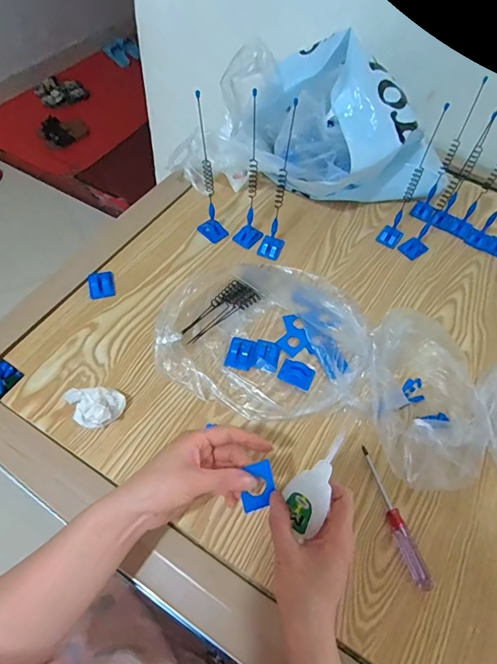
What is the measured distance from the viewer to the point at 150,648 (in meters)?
0.434

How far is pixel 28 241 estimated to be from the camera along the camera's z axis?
1810mm

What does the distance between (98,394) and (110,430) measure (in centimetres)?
5.2

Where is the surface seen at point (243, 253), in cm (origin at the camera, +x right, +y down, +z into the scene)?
(-0.9, -12.8, 66.5)

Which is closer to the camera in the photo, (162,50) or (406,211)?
(406,211)

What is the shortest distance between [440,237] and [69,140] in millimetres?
2038

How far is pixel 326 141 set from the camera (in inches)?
27.54

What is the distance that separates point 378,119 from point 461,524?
1.872 feet

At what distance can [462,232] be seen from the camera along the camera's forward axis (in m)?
0.722

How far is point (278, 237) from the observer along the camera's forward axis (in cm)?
68.7

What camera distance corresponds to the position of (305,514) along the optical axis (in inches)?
13.85

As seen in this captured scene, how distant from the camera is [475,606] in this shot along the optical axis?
1.382 feet

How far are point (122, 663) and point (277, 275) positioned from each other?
1.614ft

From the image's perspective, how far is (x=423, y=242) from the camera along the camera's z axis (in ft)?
2.337

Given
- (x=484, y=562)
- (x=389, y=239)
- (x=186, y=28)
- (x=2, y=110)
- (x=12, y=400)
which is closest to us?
(x=484, y=562)

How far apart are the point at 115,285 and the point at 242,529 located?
1.230 feet

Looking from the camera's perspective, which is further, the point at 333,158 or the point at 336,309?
the point at 333,158

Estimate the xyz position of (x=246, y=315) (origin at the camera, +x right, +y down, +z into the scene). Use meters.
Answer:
(-0.003, -0.023, 0.586)

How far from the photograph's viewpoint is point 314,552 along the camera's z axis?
33.6 centimetres

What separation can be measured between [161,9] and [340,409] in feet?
3.851

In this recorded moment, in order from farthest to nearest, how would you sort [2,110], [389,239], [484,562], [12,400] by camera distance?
[2,110] → [389,239] → [12,400] → [484,562]

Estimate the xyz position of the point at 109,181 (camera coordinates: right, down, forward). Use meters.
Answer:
(-0.647, -0.699, 1.907)
